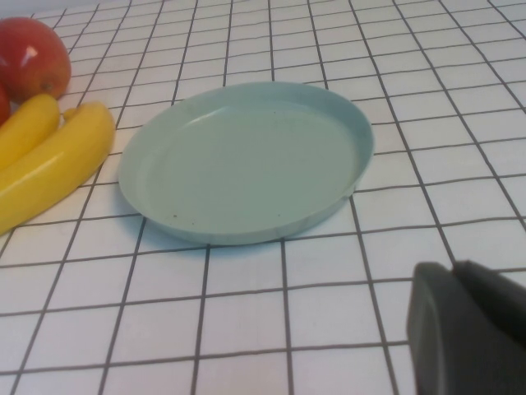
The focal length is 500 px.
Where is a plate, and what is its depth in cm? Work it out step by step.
Pixel: (245, 164)
Endpoints: (121, 188), (373, 139)
Size in the image = sqrt((373 - 121)**2 + (188 - 139)**2) = 257 px
Actual size ~ 19.2 cm
Depth = focal length * actual size / size in the image = 500 * 19.2 / 257 = 37.4 cm
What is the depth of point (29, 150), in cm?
40.1
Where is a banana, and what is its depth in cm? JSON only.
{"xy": [44, 176], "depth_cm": 37.1}
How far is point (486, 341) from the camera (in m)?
0.081
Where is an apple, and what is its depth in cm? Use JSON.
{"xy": [35, 66], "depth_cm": 46.6}
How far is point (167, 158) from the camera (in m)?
0.413
